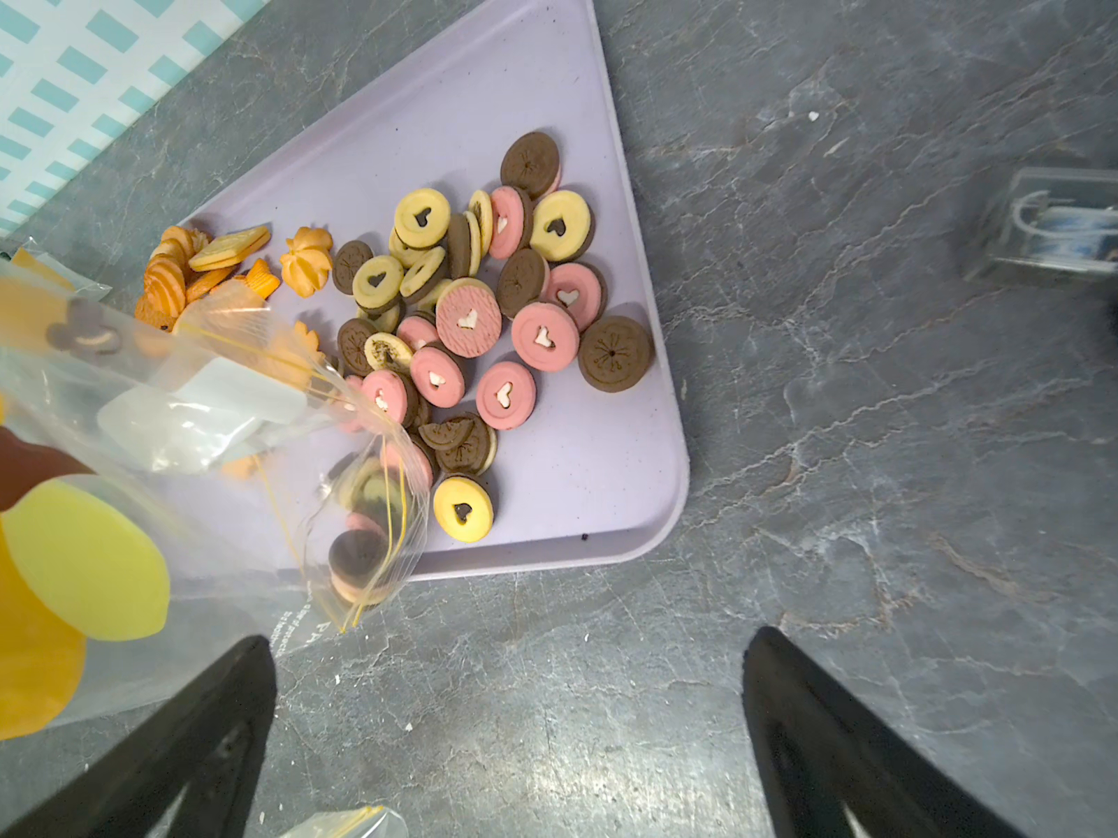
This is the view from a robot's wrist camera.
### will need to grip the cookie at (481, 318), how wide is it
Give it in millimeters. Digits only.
31

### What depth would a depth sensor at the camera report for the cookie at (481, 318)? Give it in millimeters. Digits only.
224

